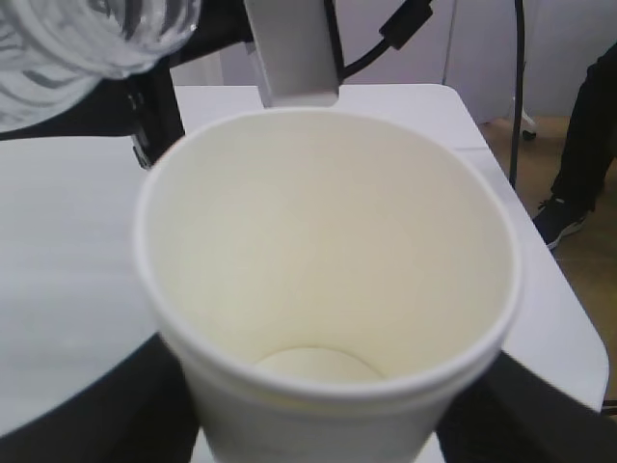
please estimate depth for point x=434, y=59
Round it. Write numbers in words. one hundred seventy centimetres
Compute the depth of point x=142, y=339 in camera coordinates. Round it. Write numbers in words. twenty-five centimetres
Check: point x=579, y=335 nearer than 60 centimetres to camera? yes
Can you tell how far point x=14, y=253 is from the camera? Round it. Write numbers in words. thirty-one centimetres
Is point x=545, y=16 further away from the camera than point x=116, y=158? yes
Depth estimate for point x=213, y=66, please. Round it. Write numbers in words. one hundred fifty-three centimetres
